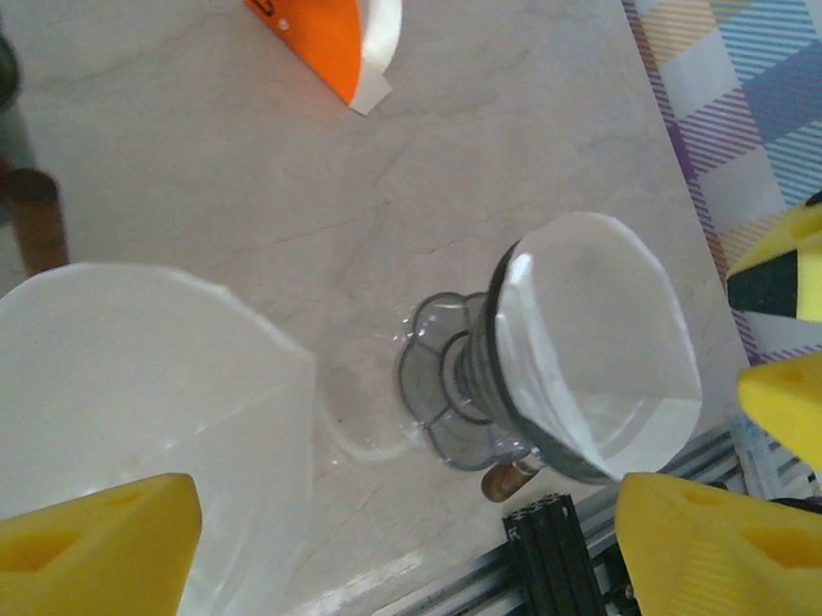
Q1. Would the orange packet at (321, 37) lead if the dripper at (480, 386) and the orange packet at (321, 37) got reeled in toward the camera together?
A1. no

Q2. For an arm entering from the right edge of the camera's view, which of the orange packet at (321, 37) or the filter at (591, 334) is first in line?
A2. the filter

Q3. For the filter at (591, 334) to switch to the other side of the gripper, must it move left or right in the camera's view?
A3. left

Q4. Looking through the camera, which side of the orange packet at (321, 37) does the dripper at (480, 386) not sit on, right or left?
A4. left

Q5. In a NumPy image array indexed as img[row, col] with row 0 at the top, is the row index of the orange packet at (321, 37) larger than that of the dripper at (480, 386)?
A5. no

